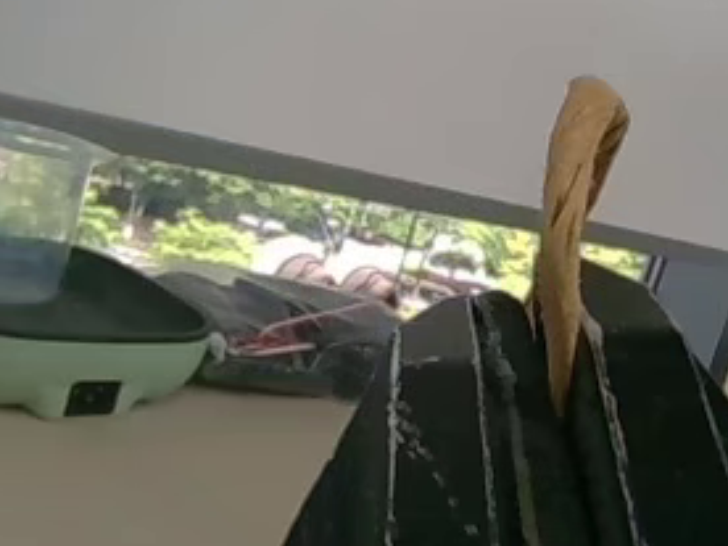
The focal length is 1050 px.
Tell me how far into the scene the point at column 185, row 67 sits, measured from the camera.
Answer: 85.1 centimeters.
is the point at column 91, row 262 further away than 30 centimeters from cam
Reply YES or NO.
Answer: YES.
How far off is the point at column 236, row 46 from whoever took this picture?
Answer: Estimated at 87.0 centimeters.
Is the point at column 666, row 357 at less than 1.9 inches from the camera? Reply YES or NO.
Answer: NO.
